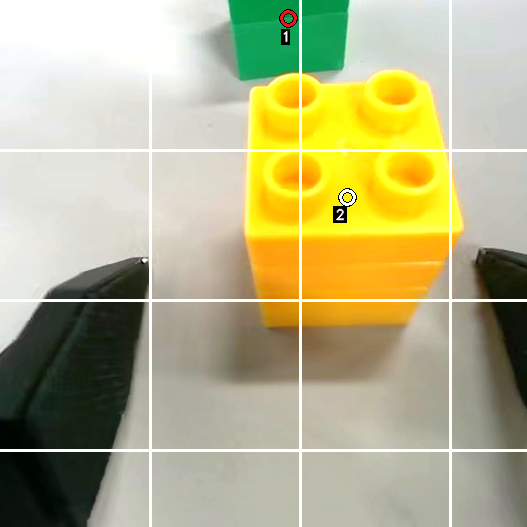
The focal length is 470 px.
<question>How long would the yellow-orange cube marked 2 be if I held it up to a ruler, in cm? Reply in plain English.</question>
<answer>The longest visible dimension of the yellow-orange cube marked 2 is 4.4 centimeters.</answer>
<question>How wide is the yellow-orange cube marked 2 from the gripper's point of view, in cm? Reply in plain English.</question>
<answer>The breadth of the yellow-orange cube marked 2 is about 3.0 centimeters.</answer>
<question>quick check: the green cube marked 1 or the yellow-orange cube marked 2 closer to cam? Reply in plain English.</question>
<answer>Depth-wise, of the green cube marked 1 and the yellow-orange cube marked 2, the nearer is the yellow-orange cube.</answer>
